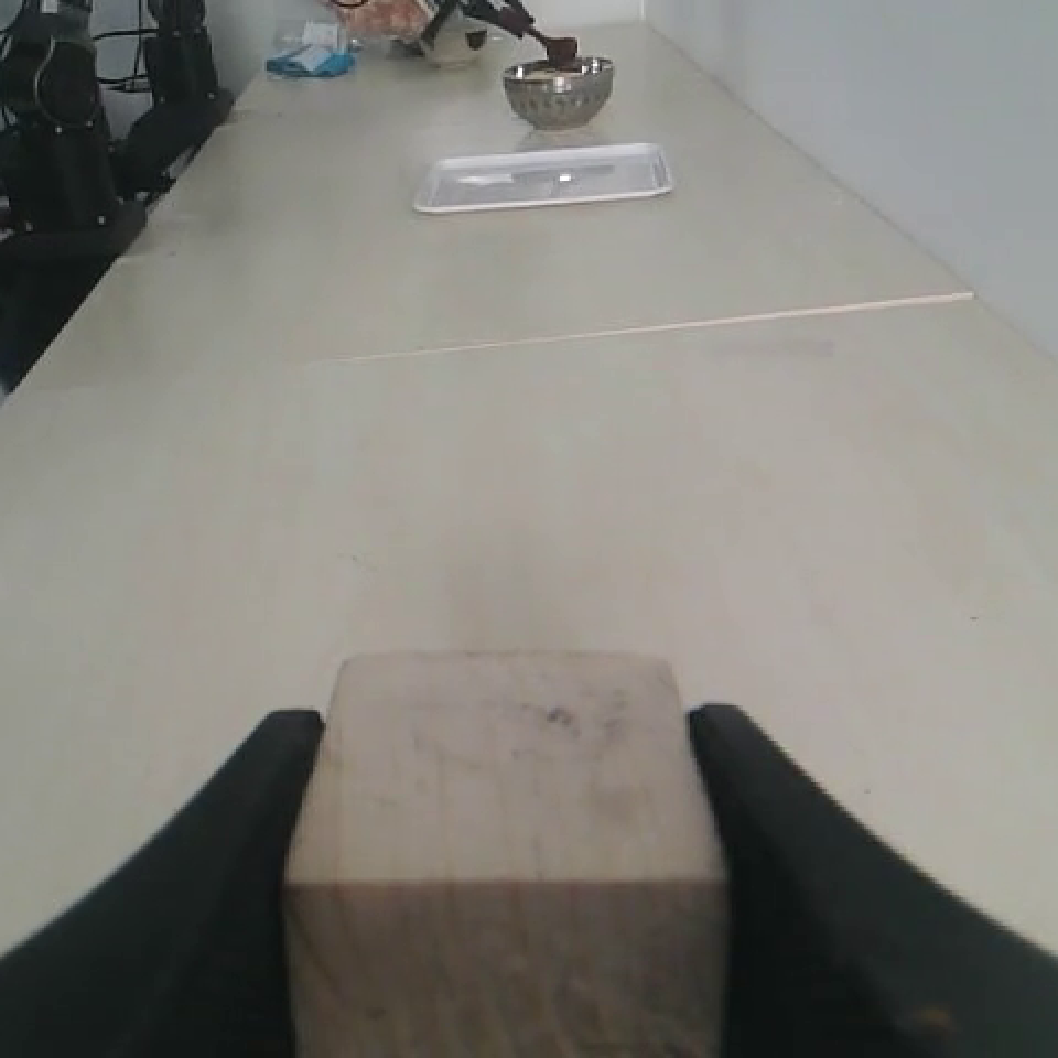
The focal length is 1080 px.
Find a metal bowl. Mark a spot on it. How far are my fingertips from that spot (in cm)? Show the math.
Where the fingertips would meet: at (504, 791), depth ≈ 12.0 cm
Metal bowl: at (560, 89), depth ≈ 130.1 cm
Ahead = object depth − fingertip depth = 130.1 − 12.0 = 118.1 cm
Right of the fingertips ≈ 8.3 cm
Down from the fingertips ≈ -50.7 cm
Distance = √(ahead² + right² + down²) = √(118.1² + 8.3² + (-50.7)²) = 128.8 cm
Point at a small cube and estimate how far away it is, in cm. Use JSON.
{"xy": [505, 816], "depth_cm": 9.4}
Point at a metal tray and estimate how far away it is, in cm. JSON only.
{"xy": [541, 177], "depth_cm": 115.5}
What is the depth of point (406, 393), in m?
0.742
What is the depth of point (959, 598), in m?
0.499
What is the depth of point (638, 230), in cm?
98.2
